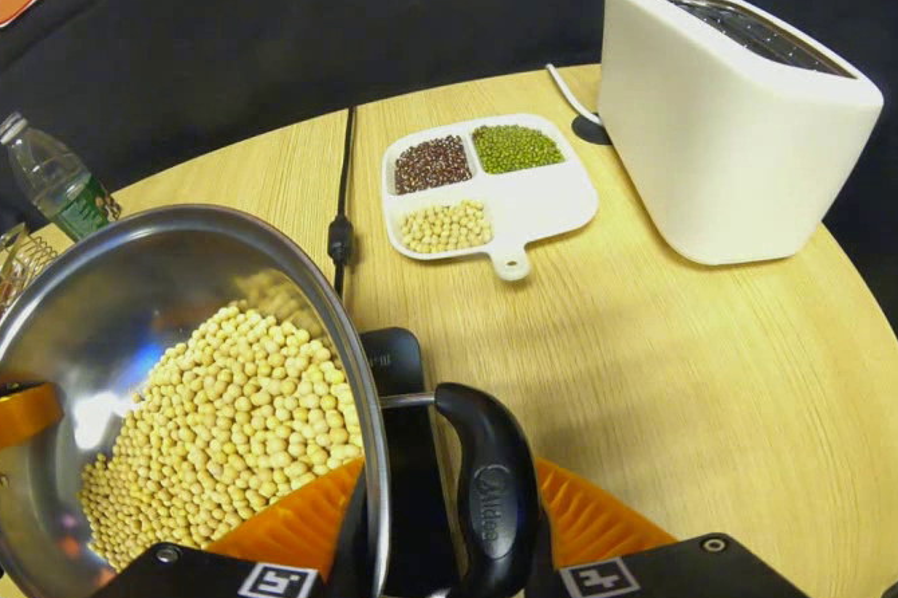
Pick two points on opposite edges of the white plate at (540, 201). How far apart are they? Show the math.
Actual span ≈ 15.1 cm
Edge pixels: (384, 220), (590, 182)
Apparent span = √((590 − 384)² + (220 − 182)²) = 209 px
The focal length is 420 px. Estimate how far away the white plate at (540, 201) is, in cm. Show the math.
Distance from the camera = focal length × actual span / apparent span = 420 × 15.1 / 209 = 30.3 cm
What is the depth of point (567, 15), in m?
0.400
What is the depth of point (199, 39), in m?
0.384
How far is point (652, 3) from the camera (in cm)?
17.4
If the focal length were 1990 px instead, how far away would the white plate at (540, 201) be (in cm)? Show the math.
Distance from the camera = focal length × actual span / apparent span = 1990 × 15.1 / 209 = 143.8 cm
